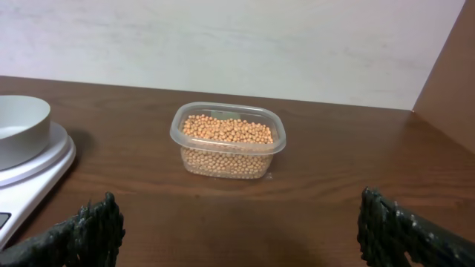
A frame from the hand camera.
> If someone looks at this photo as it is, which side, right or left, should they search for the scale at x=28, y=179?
Left.
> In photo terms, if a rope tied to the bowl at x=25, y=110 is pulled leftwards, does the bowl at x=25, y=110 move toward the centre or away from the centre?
Away from the centre.
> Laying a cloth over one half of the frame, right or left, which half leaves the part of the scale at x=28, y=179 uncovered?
Right.
